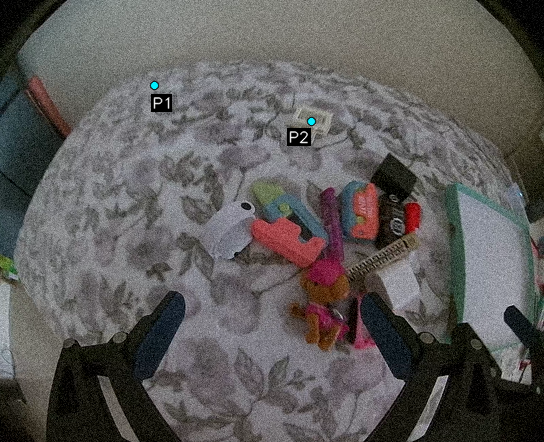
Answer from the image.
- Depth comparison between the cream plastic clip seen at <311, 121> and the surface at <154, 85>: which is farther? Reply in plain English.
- Farther: the surface at <154, 85>
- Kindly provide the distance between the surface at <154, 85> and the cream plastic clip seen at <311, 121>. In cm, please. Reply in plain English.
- I'd say 43.9 centimetres.
